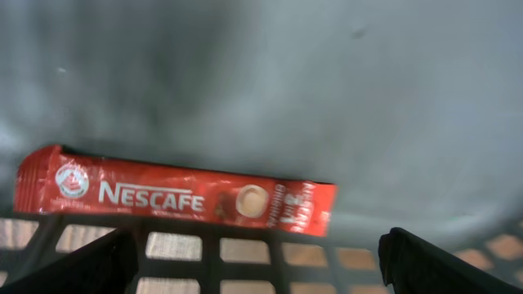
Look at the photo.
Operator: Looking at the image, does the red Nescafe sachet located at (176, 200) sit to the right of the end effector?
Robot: no
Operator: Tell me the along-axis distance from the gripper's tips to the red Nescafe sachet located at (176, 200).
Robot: 3.4 centimetres
